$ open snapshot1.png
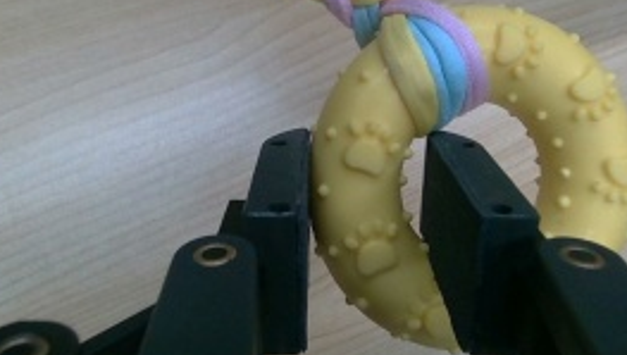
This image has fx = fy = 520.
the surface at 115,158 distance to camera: 20.9 centimeters
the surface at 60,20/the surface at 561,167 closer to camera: the surface at 561,167
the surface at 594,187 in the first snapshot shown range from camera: 9.1 centimeters
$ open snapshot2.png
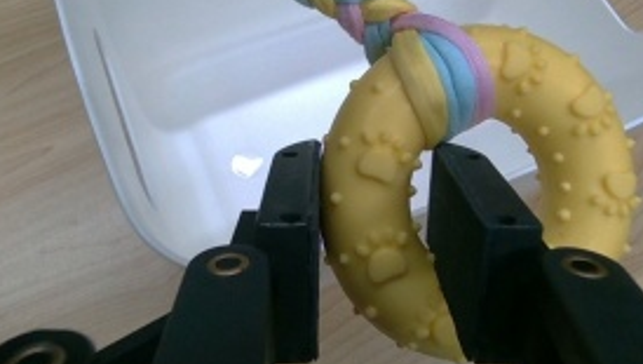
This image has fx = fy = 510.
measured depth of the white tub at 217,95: 31.3 centimeters
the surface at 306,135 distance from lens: 31.4 centimeters
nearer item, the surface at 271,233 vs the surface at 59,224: the surface at 271,233
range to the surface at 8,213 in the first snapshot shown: 20.0 centimeters
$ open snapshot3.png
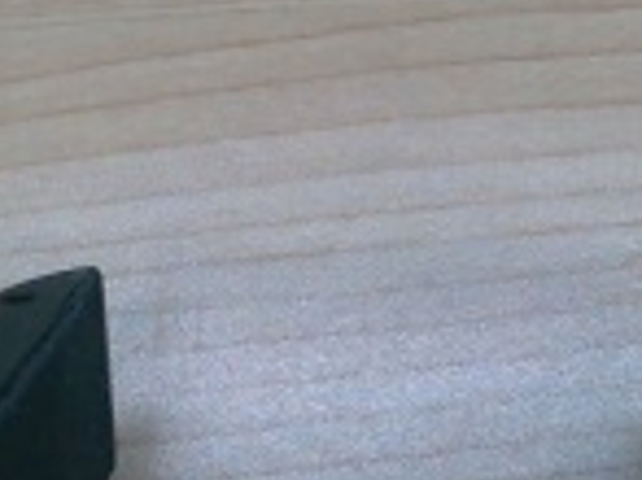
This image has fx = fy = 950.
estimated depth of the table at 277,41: 13.8 centimeters
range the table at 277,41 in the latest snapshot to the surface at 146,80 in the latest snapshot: 2.0 centimeters
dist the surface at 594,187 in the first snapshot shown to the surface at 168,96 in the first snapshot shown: 17.2 centimeters
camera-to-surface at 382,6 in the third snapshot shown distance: 14.1 centimeters
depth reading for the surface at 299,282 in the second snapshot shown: 7.5 centimeters
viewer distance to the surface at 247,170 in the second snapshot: 30.3 centimeters
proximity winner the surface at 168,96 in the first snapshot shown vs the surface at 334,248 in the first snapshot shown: the surface at 334,248 in the first snapshot shown
